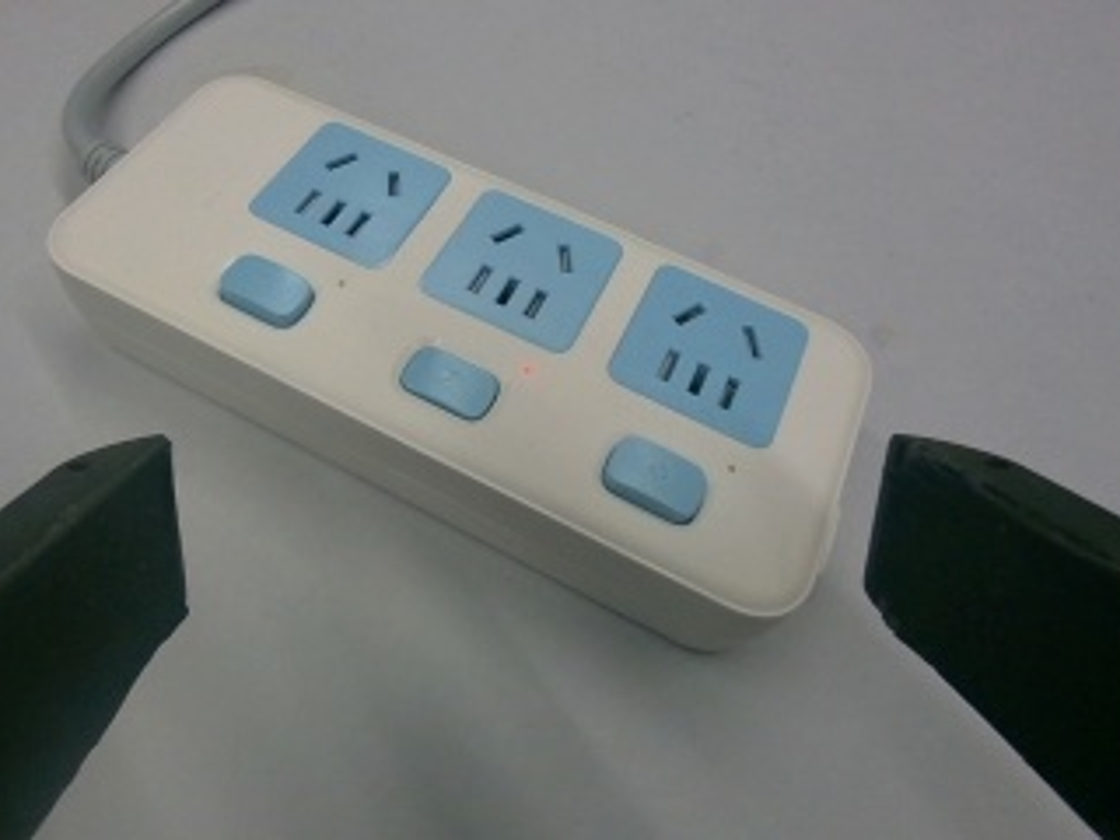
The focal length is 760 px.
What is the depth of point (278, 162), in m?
0.17
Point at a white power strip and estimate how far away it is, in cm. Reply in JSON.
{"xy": [470, 344], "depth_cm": 14.9}
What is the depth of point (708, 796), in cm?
13.9
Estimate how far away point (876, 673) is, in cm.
15.2
